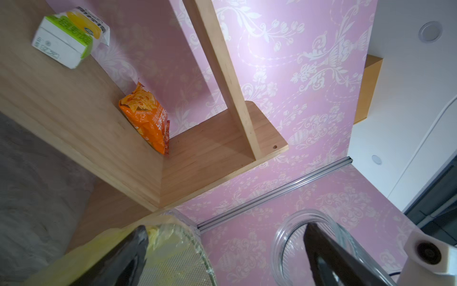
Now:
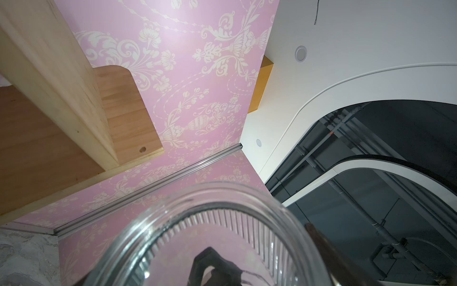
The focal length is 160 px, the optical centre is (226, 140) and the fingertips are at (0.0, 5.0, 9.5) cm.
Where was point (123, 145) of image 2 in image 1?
[262, 145]
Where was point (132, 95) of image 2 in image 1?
[259, 115]
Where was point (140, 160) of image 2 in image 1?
[274, 153]
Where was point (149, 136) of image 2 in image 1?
[277, 139]
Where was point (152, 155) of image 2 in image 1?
[281, 150]
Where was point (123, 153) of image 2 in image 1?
[263, 150]
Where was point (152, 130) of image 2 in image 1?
[278, 135]
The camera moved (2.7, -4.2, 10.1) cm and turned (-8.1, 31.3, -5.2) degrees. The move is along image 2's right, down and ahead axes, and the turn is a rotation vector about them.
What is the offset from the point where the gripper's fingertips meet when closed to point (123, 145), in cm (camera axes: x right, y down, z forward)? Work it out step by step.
Same point in image 1: (262, 145)
Lens distortion: small
With the camera's turn undone = (262, 145) rotated by (8.1, -31.3, 5.2) degrees = (172, 121)
Parallax in x = 172 - 123 = 49 px
Pixels from centre = 172 - 226 = -54 px
Depth = (focal length · move right - pixels from centre · move ahead) / parallax = (160 · 2.7 - (-54) · 10.1) / 49 = (432 - (-545.4)) / 49 = 977.4 / 49 = 19.9 cm
Right of the camera = (x - centre x) · depth / focal length = (123 - 226) · 19.9 / 160 = -12.8 cm
Down from the camera = (y - centre y) · depth / focal length = (145 - 140) · 19.9 / 160 = 0.6 cm
From the fingertips = (right, down, depth) - fingertips = (-12.8, 0.6, 19.9) - (0.0, 5.0, 9.5) = (-12.8, -4.4, 10.4) cm
Between the fingers? no
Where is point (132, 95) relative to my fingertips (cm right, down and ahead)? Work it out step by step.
Same point in image 1: (259, 115)
Lens distortion: small
With the camera's turn undone = (259, 115) rotated by (8.1, -31.3, 5.2) degrees = (172, 88)
Parallax in x = 172 - 132 = 40 px
Pixels from centre = 172 - 226 = -54 px
Depth = (focal length · move right - pixels from centre · move ahead) / parallax = (160 · 2.7 - (-54) · 10.1) / 40 = (432 - (-545.4)) / 40 = 977.4 / 40 = 24.4 cm
Right of the camera ≈ -14.4 cm
Down from the camera ≈ -6.5 cm
From the fingertips = (right, down, depth) - fingertips = (-14.4, -6.5, 24.4) - (0.0, 5.0, 9.5) = (-14.4, -11.5, 14.9) cm
Between the fingers? no
